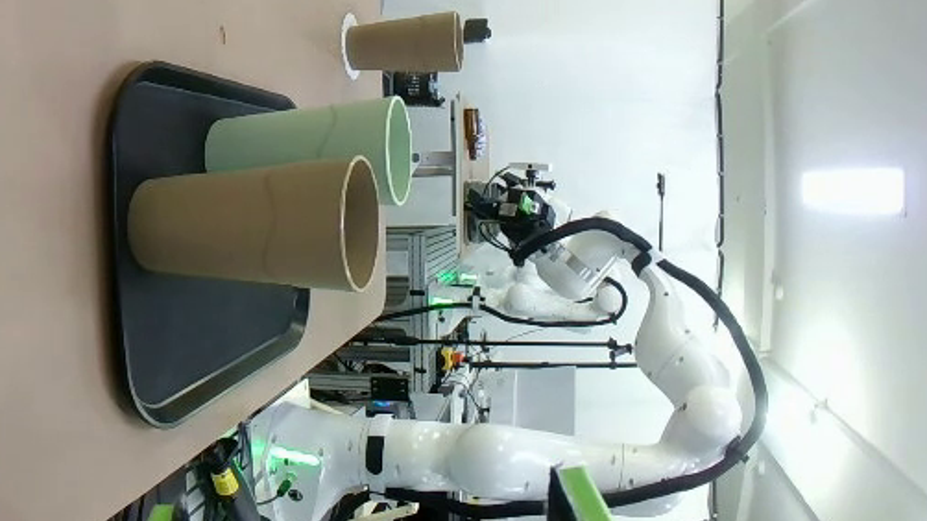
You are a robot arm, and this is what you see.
Is the strip of image to the left of the tan cup near (x=301, y=222) wider than the strip to its right? no
Which direction, right or left, would you tug the black tray near (x=191, y=333) to get it nearer the middle of the image? right
After a quarter turn clockwise of the image, which of the green cup near (x=372, y=130) or the tan cup near (x=301, y=222) lies closer to the right edge? the green cup
